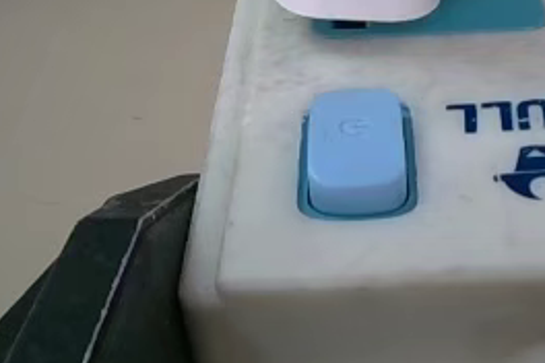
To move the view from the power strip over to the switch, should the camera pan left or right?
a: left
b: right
a

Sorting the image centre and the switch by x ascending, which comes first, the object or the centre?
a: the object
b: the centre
b

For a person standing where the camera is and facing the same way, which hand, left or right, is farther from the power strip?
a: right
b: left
b

